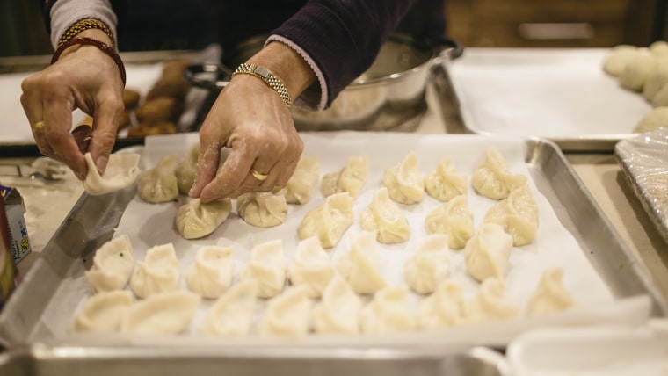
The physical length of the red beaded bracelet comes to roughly 6.3 cm.
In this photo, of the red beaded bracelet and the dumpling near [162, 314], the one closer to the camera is the dumpling.
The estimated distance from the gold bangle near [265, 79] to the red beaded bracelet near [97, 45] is 17.4 cm.
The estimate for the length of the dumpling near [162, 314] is 7.0 cm.
